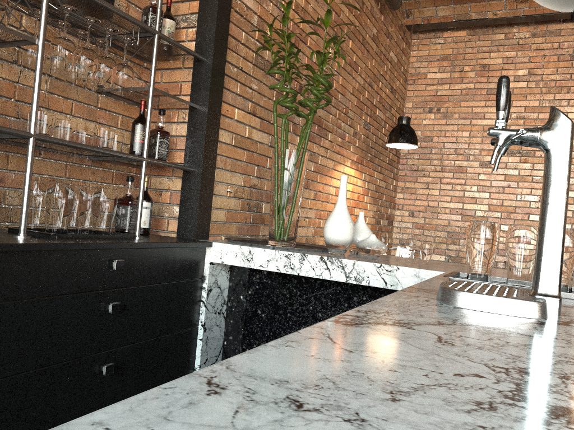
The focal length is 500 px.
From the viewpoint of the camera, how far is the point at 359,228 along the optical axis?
8.54 ft

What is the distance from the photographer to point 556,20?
18.4ft

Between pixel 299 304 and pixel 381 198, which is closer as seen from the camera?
pixel 299 304

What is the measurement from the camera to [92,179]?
242 centimetres

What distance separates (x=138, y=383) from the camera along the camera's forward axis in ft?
6.99

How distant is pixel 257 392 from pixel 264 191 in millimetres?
2776

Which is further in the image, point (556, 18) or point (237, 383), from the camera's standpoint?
point (556, 18)

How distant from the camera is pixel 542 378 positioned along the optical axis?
58 cm

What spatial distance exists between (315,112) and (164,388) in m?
2.25

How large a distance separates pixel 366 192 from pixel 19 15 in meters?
3.68

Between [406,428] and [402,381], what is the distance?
12 centimetres

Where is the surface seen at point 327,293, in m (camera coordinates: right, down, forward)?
(0.20, 0.38, 2.42)

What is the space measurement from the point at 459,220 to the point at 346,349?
5.70 m

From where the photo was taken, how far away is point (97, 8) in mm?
2017

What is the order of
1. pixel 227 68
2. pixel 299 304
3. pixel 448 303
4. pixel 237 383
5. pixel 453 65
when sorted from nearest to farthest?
pixel 237 383 → pixel 448 303 → pixel 299 304 → pixel 227 68 → pixel 453 65

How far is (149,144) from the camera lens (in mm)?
2518

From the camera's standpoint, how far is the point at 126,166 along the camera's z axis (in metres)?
2.62

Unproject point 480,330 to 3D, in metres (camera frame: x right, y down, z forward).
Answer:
(0.33, 0.20, 0.85)

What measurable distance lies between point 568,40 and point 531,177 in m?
1.57

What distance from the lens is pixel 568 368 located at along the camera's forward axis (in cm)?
64

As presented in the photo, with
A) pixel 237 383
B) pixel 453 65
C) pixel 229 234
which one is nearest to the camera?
pixel 237 383

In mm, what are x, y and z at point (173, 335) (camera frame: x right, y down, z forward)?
(-529, 563, 2318)

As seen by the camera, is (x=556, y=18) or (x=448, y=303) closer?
(x=448, y=303)
